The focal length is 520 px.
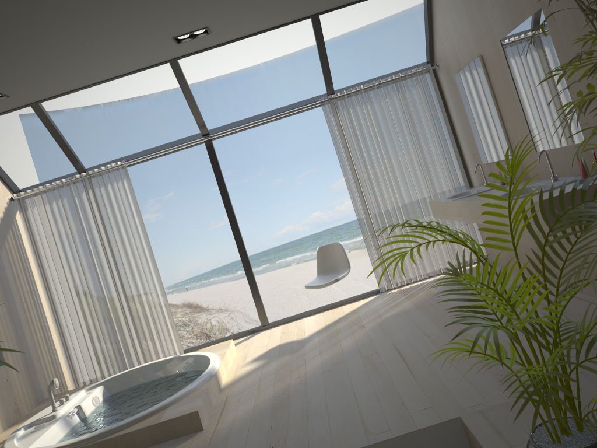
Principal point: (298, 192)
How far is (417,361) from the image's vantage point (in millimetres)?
3179

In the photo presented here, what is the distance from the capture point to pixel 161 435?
3164mm

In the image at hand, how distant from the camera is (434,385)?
2.77 meters

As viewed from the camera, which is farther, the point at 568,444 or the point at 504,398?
the point at 504,398

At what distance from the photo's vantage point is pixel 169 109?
15399mm

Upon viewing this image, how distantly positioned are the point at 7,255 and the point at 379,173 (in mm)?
3702

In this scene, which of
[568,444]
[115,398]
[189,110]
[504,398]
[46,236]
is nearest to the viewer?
[568,444]

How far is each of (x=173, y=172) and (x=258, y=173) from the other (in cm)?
252

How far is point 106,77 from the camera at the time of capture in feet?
15.3

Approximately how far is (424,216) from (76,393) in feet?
11.9

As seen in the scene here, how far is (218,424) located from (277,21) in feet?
10.8

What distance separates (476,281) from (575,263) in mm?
2387

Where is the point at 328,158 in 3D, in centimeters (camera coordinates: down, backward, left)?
(-105, -1559, -91)

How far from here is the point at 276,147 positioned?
15.7 meters

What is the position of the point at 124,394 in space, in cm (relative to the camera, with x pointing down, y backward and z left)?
(175, -449, 152)

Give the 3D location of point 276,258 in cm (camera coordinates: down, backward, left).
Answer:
(197, -1559, 68)

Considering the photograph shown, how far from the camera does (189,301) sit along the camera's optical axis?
1495 centimetres

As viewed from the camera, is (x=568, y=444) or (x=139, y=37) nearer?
(x=568, y=444)

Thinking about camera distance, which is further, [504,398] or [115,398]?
[115,398]

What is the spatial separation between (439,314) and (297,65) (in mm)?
12639

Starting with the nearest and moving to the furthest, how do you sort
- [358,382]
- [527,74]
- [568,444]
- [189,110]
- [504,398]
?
[568,444], [504,398], [358,382], [527,74], [189,110]

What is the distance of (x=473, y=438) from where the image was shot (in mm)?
2205

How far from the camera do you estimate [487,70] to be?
417 centimetres
